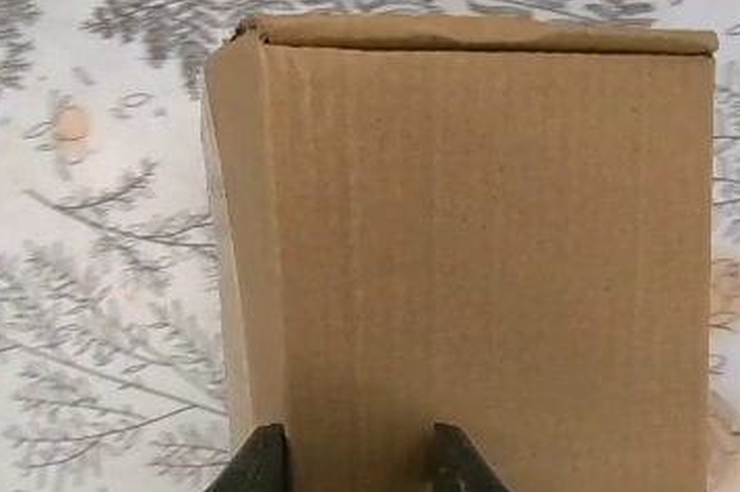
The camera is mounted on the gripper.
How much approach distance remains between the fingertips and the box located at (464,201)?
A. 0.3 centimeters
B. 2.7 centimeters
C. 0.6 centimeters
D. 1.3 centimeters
B. 2.7 centimeters
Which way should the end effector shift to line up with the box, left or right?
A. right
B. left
A. right
